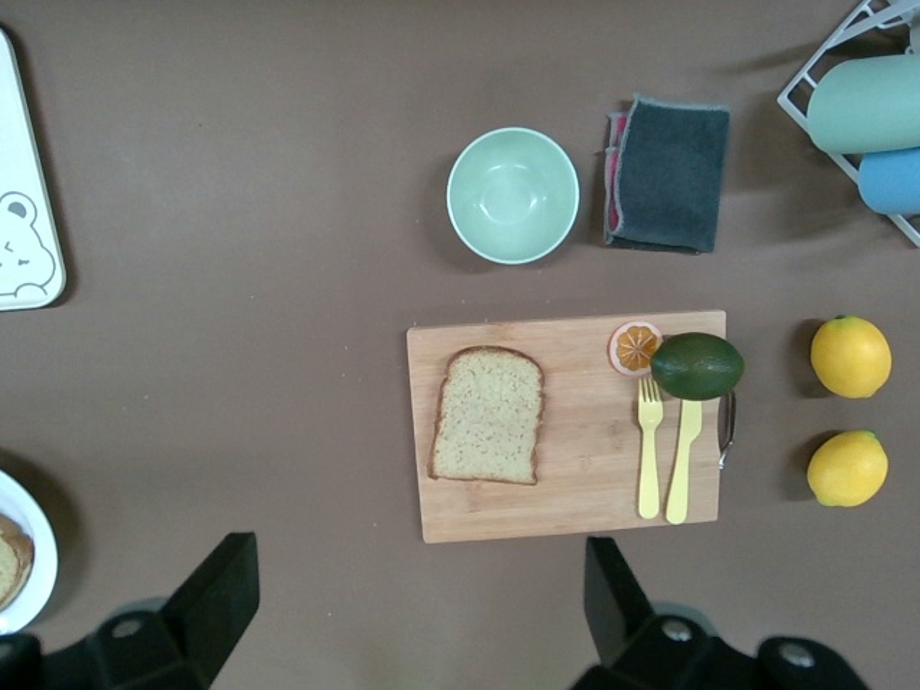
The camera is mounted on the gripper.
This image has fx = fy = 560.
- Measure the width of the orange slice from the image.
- Approx. 0.047 m
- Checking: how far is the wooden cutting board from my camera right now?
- Approx. 0.603 m
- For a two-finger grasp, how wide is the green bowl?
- Approx. 0.118 m
